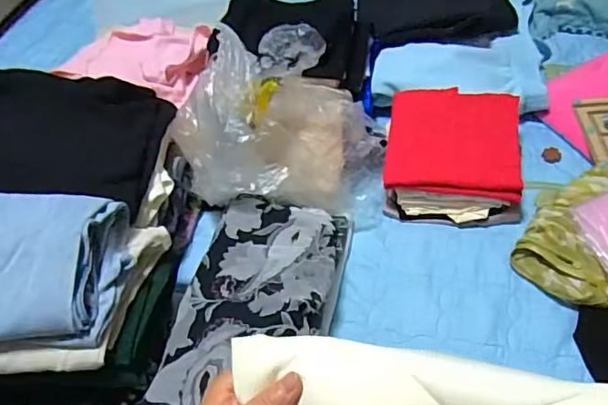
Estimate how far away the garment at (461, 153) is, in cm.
76.0
